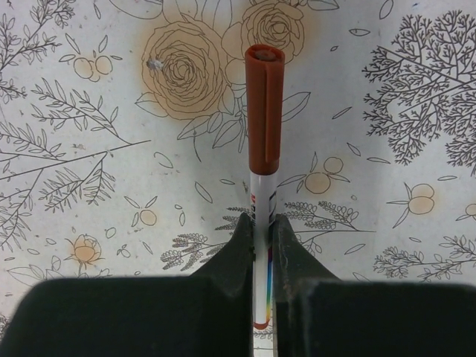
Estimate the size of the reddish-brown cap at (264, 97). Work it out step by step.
True span ≈ 4.2 cm
Opposite edges: (264, 44), (264, 175)
Apparent span = 175 - 44 = 131 px
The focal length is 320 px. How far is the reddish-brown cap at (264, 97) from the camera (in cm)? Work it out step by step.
Depth = focal length * true span / apparent span = 320 * 4.2 / 131 = 10.3 cm
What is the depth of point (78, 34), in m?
0.14
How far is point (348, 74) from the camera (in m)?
0.13
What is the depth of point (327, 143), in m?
0.14
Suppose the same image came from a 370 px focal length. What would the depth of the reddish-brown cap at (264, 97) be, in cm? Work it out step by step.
Depth = focal length * true span / apparent span = 370 * 4.2 / 131 = 11.9 cm
